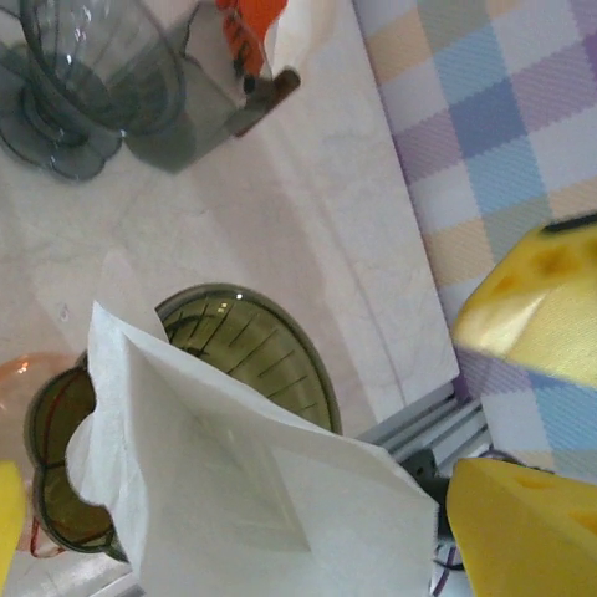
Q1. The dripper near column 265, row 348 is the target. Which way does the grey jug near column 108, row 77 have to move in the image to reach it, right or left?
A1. right

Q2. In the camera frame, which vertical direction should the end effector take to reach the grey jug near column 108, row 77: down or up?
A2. up

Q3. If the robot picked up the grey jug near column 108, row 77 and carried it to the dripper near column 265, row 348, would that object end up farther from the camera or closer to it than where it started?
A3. closer

